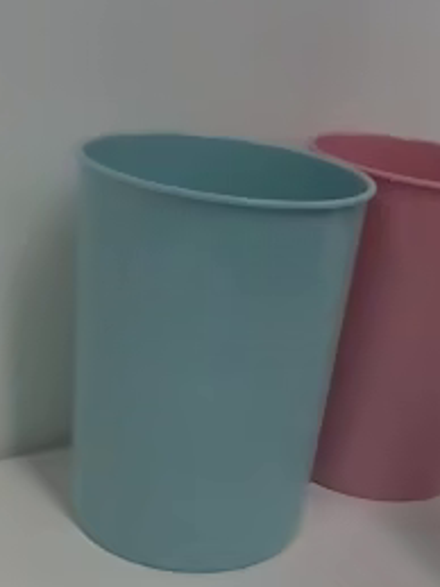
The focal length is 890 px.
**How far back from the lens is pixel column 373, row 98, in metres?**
about 0.672 m

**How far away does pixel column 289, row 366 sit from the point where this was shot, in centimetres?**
about 46.5 cm

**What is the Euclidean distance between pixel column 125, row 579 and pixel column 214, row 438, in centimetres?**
about 9.3 cm

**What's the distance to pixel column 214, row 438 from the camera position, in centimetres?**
about 46.2 cm

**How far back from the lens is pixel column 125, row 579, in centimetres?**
about 47.3 cm

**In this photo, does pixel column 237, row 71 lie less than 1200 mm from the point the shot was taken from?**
yes

